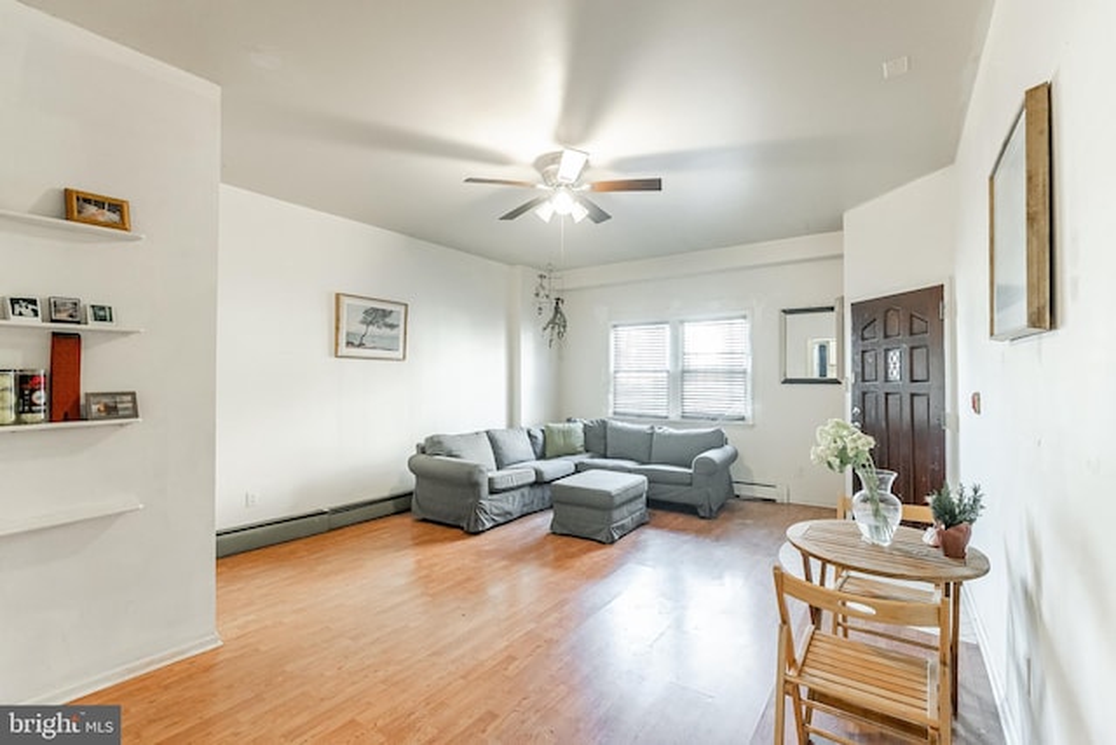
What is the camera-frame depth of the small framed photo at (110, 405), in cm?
236.9
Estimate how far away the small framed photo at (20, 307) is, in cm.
212.5
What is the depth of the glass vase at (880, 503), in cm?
213.5
